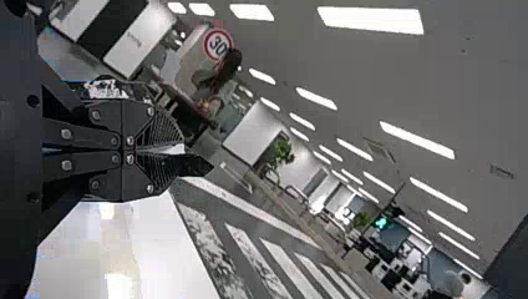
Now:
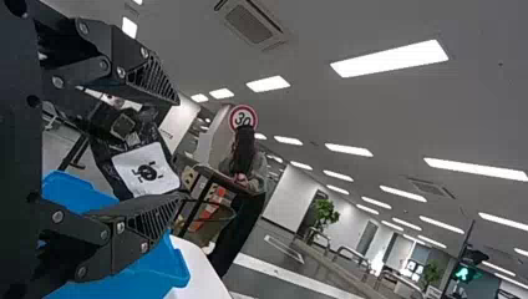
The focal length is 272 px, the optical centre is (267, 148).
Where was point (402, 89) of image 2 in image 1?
[378, 52]
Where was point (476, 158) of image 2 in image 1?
[421, 131]
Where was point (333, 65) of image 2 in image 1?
[319, 9]
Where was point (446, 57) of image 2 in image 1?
[422, 31]
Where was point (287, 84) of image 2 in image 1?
[271, 17]
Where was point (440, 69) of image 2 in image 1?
[414, 41]
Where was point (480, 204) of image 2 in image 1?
[413, 171]
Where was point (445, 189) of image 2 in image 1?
[389, 153]
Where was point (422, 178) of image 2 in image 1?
[374, 140]
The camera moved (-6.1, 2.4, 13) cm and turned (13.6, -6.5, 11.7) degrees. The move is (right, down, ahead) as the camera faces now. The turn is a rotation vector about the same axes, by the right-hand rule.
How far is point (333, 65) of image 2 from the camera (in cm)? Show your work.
Same point in image 1: (319, 9)
Lens distortion: small
Corrected for the turn = (319, 9) rotated by (-13.6, 6.5, -11.7) degrees = (324, 71)
Disparity in x = 324 - 333 = -9 px, too small to triangulate
Depth by eye ≈ 301.1 cm
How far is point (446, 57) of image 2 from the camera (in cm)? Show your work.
Same point in image 1: (422, 31)
Lens distortion: small
Corrected for the turn = (422, 31) rotated by (-13.6, 6.5, -11.7) degrees = (429, 66)
Disparity in x = 429 - 446 = -17 px
Pixels from centre = 429 - 267 = 162 px
Depth = (focal length × move right - pixels from centre × move ahead) / disparity = (272 × (-6.1) - 162 × 13) / (-17) = (-1659.2 - 2106) / (-17) = -3765.2 / (-17) = 221.5 cm
